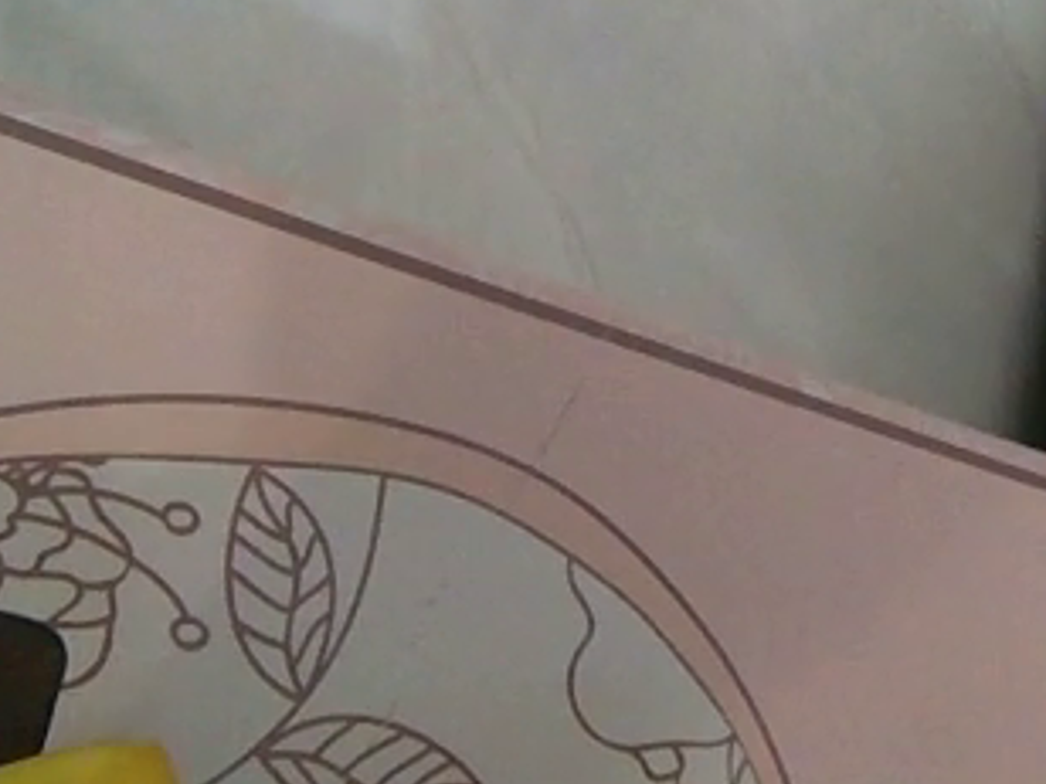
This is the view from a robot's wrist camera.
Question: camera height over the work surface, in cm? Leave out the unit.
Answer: 18.7

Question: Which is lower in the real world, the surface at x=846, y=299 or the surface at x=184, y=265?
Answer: surface at x=846, y=299

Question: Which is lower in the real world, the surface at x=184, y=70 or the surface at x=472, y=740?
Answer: surface at x=184, y=70

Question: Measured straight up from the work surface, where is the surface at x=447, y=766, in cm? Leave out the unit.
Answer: 7.8

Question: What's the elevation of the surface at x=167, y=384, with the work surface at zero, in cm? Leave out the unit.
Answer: 8.0

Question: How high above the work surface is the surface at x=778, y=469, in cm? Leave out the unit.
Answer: 8.1

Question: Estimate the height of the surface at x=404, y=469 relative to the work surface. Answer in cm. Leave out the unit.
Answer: 8.0

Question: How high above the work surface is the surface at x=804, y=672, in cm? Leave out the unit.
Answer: 8.0

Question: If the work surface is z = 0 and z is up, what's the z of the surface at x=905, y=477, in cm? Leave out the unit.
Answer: 8.2

